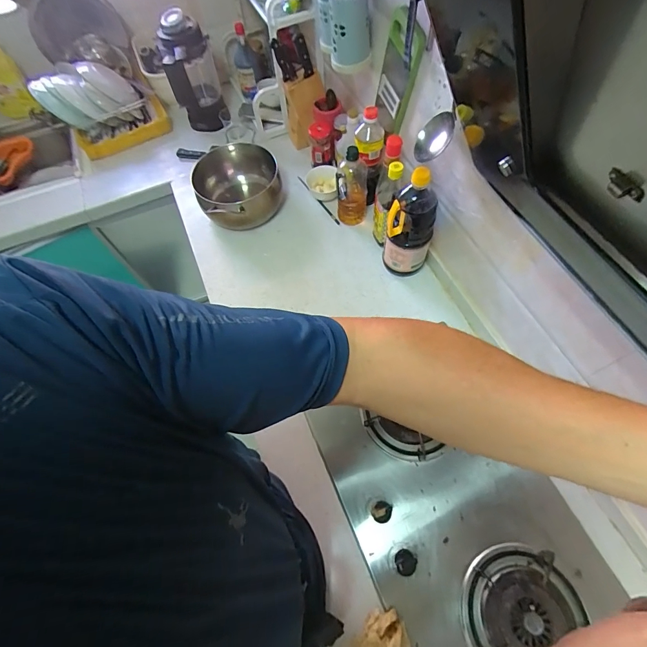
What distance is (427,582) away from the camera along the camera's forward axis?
2.129 feet

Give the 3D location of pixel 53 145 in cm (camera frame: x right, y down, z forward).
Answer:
(-102.2, -67.4, 136.6)

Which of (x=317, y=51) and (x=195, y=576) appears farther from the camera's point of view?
(x=317, y=51)

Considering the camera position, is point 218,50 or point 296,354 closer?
point 296,354

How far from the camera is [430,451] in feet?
2.450

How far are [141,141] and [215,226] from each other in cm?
52.2

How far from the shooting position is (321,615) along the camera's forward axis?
0.433 m

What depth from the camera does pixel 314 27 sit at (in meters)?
1.025

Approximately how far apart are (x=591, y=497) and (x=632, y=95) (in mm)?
693

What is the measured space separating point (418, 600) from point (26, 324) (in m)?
0.742

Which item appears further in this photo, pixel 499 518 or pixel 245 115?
pixel 245 115

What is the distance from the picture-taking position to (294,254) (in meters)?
1.001

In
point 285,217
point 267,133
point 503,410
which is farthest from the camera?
point 267,133

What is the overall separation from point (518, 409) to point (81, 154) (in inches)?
58.80

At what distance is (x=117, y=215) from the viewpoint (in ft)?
4.052

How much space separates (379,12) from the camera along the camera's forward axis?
76.5 centimetres

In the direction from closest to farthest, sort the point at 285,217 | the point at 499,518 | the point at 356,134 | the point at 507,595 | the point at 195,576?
1. the point at 195,576
2. the point at 507,595
3. the point at 499,518
4. the point at 356,134
5. the point at 285,217

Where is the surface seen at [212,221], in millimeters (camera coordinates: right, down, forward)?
(-332, -305, 1073)

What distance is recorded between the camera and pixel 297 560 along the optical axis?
385 mm

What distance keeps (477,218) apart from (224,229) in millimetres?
697

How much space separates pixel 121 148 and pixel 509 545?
5.176 ft

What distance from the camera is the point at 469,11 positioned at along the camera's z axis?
0.908 m

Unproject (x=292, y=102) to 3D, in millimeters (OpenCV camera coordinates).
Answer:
(-91, -658, 1075)
